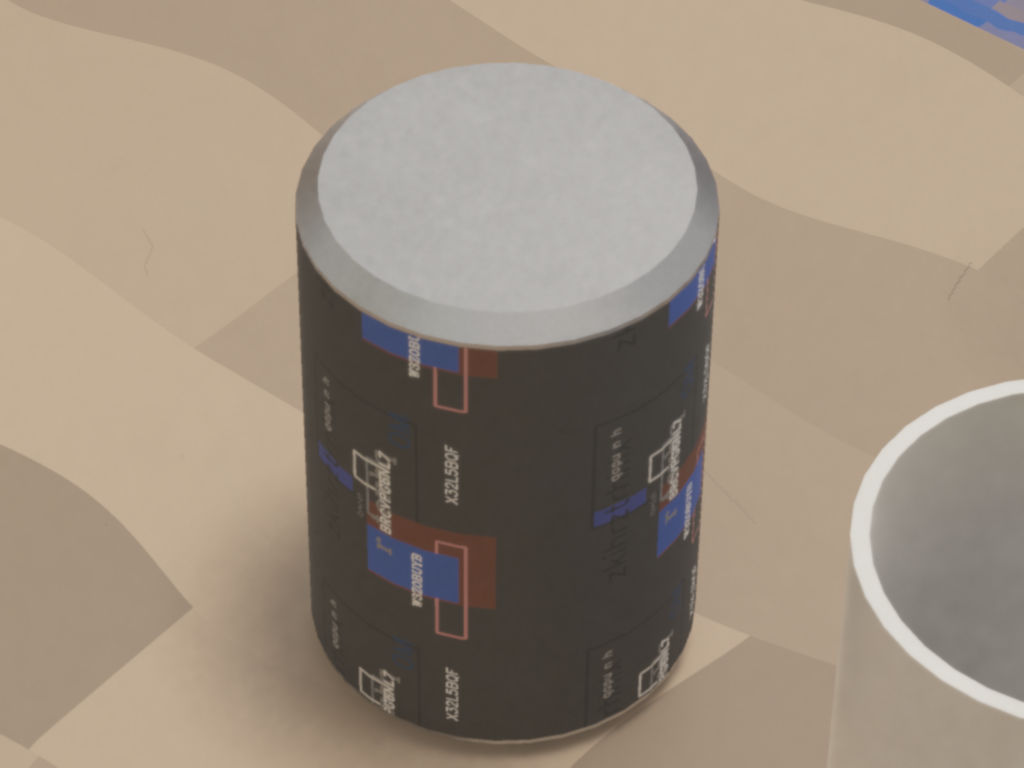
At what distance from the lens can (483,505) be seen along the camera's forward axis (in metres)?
0.671

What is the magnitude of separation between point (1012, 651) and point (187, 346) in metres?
0.203

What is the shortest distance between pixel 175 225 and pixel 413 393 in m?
0.180

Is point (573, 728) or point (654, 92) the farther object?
point (654, 92)

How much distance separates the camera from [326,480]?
69.3 cm

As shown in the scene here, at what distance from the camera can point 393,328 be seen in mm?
649

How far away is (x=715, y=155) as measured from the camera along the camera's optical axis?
2.765ft

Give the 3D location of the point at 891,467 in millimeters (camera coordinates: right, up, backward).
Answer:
(61, -13, -621)

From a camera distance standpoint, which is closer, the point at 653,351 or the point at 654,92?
the point at 653,351

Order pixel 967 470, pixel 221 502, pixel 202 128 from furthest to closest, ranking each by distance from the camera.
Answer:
pixel 202 128, pixel 221 502, pixel 967 470

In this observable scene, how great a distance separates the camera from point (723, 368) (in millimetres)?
794

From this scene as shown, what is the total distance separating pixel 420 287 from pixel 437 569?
0.061m

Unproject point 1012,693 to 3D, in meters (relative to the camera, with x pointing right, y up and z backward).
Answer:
(0.089, -0.055, -0.687)

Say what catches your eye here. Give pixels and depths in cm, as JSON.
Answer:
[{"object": "can", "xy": [505, 397], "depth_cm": 65.3}]

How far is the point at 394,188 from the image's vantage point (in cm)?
66.7

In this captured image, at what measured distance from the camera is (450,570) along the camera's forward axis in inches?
26.94

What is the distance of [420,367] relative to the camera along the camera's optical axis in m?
0.652

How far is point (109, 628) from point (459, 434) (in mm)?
113
